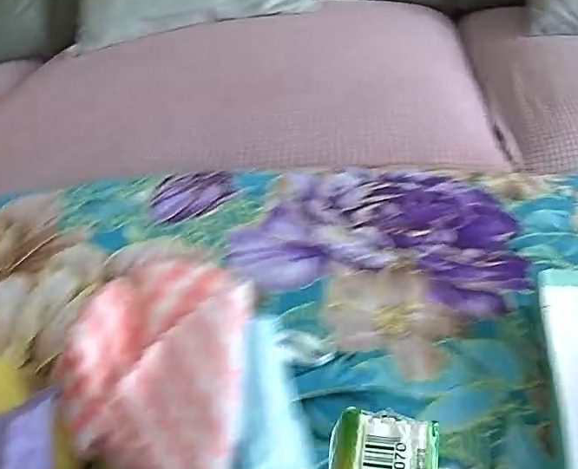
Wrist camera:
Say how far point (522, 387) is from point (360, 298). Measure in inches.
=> Estimated: 4 inches.
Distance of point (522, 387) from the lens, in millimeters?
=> Somewhere near 261 millimeters.
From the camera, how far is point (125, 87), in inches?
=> Approximately 25 inches.
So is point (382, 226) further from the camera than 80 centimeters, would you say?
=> no
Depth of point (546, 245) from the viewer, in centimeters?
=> Estimated at 34 centimeters.
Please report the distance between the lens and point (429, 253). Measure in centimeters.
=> Roughly 35 centimeters.
